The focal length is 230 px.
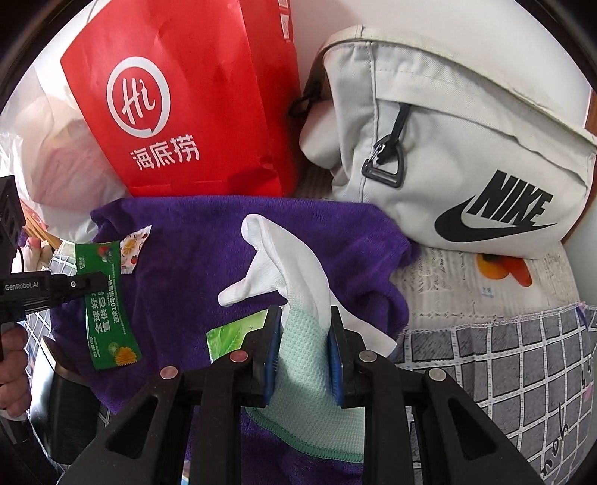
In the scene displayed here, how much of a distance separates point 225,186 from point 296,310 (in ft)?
0.496

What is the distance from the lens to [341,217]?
18.0 centimetres

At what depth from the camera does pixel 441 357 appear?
135mm

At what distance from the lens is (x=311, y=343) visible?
9.1 centimetres

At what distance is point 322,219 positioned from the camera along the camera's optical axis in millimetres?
187

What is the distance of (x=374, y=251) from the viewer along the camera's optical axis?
155 mm

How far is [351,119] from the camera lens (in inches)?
5.91

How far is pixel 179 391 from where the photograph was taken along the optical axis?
0.059 meters

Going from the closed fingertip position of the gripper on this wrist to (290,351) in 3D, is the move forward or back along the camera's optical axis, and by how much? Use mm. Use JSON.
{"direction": "back", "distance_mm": 40}

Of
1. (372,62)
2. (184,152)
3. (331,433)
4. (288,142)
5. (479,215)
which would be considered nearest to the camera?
(331,433)

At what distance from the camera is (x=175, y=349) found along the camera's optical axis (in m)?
0.156

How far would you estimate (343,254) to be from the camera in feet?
0.576

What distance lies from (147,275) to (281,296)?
14.6 cm

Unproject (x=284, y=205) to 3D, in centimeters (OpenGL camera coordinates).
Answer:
(-1.6, 4.2, -19.3)

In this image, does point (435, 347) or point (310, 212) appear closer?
point (435, 347)

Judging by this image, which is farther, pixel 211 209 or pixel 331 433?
pixel 211 209

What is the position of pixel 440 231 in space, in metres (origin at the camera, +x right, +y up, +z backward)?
(0.114, 0.019, -0.166)

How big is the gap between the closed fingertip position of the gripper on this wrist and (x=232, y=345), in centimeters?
5.1

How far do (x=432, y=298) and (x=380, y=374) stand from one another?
12.6 centimetres

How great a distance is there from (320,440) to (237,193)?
20.3 centimetres

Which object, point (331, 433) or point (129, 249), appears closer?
point (331, 433)

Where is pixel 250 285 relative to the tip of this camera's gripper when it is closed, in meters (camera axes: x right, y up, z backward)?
(-0.035, 0.016, -0.015)

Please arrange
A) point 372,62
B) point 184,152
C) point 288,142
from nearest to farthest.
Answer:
1. point 372,62
2. point 184,152
3. point 288,142

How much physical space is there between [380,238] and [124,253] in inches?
10.90

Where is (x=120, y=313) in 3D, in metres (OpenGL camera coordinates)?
(-0.173, -0.056, -0.162)

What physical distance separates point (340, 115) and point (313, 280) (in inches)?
4.90

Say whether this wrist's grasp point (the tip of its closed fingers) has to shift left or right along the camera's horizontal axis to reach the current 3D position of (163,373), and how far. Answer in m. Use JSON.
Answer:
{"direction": "left", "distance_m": 0.051}
